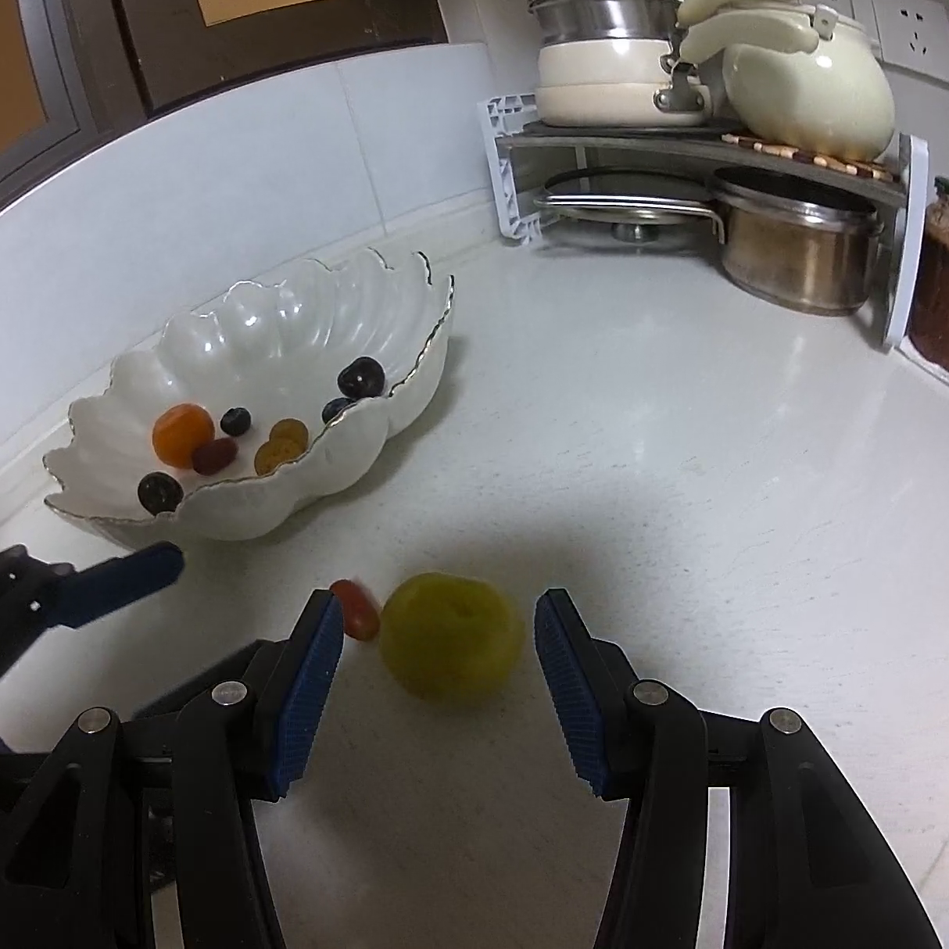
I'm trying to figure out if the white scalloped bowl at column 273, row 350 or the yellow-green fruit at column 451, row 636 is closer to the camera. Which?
yellow-green fruit

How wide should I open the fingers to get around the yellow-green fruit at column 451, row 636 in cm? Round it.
4

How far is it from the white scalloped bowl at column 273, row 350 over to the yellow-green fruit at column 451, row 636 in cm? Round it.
31

